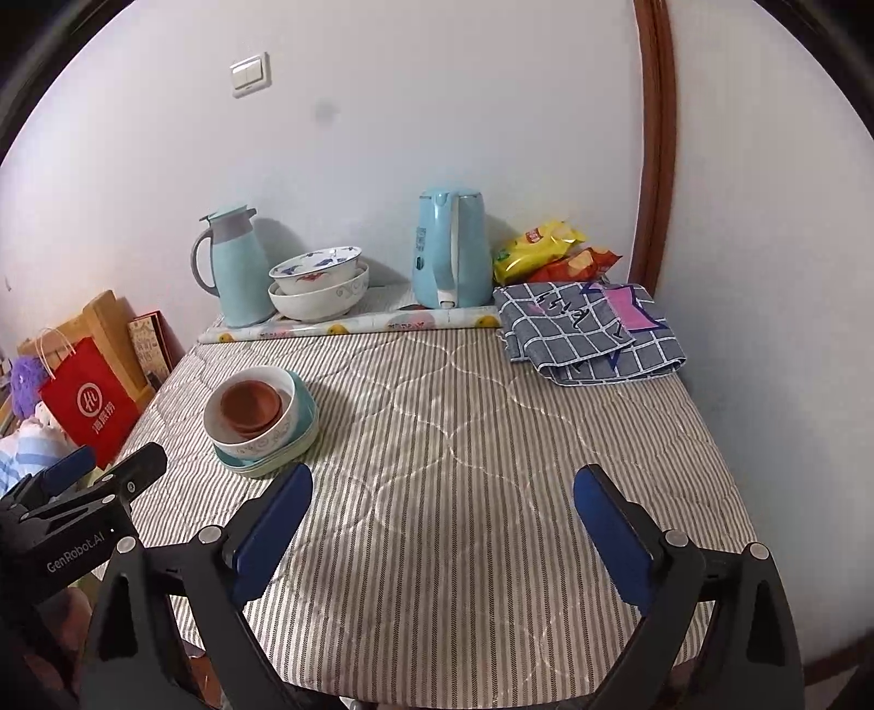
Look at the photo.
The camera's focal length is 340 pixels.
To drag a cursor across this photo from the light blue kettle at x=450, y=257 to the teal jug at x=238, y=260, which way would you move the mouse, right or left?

left

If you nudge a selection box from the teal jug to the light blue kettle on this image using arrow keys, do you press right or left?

right

